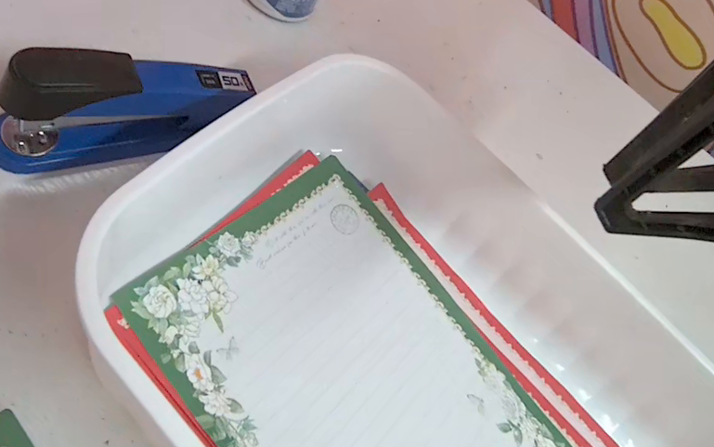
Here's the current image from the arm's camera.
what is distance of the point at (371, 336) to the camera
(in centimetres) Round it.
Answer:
37 cm
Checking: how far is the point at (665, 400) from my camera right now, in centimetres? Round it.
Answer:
40 cm
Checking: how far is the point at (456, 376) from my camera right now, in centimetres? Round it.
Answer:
38 cm
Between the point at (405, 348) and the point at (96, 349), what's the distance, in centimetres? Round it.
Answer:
19 cm
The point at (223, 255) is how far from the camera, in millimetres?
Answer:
349 mm
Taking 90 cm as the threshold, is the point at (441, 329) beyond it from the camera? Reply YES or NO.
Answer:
NO
